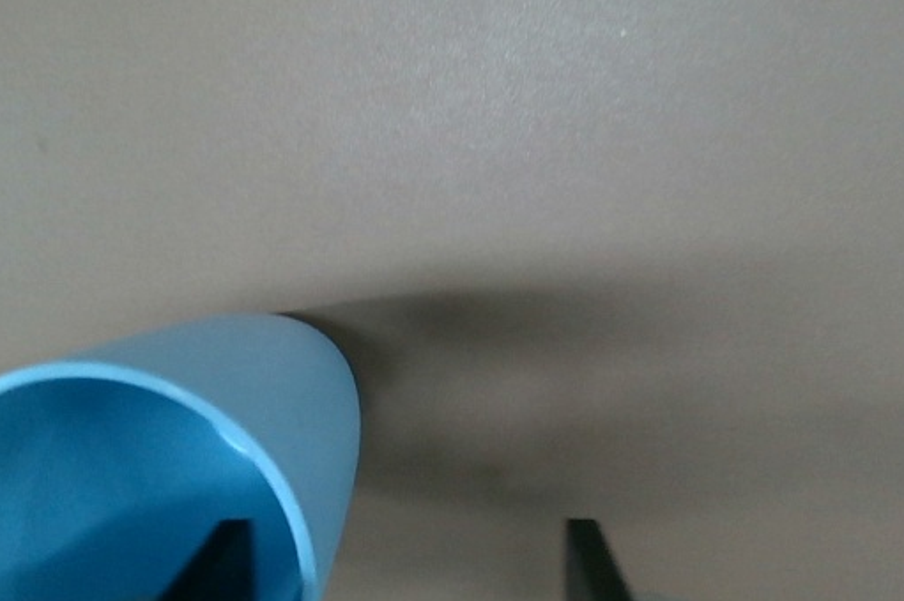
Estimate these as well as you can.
**Question:** Can you confirm the blue cup lies to the right of the end effector? Yes or no?
**Answer:** no

**Question:** What's the distance from my viewpoint to the blue cup? In mm, please. No need to be exact.
**Answer:** 157

**Question:** Which way, up or down in its own camera frame, should the end effector shift to point directly at the blue cup?
**Answer:** up

